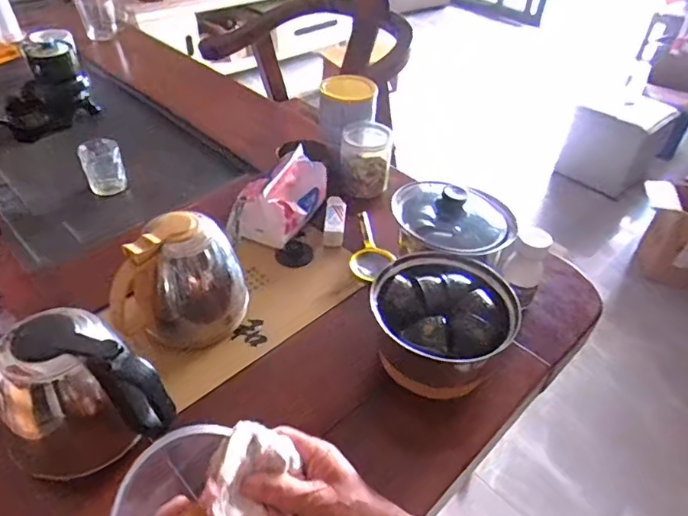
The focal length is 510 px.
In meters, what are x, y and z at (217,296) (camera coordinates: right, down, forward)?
(-0.154, 0.047, 0.618)

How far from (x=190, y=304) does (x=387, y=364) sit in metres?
0.244

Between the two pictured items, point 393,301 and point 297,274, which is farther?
point 297,274

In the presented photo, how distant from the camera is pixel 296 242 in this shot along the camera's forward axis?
0.766 m

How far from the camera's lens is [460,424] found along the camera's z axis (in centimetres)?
68.8

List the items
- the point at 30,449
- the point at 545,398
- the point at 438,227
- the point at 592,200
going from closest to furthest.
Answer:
the point at 30,449 → the point at 438,227 → the point at 545,398 → the point at 592,200

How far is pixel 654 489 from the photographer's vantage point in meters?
1.277

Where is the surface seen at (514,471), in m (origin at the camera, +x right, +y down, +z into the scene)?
(0.417, 0.522, 1.239)

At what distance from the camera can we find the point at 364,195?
0.864 m

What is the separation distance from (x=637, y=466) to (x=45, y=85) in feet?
5.360

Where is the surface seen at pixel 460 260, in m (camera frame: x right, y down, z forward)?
(0.143, 0.003, 0.619)

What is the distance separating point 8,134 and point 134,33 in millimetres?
543

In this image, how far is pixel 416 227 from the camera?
0.692 m

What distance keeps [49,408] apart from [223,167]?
60.1 centimetres

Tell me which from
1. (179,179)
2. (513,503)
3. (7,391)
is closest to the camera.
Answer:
(7,391)

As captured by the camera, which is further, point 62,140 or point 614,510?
point 614,510

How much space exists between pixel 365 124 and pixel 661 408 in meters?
1.221

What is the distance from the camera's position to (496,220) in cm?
70.4

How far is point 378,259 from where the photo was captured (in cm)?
73.6

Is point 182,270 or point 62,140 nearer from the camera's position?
point 182,270

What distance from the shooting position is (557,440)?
4.322 feet

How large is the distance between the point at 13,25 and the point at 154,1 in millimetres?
1212

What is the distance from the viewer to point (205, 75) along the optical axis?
4.371 ft
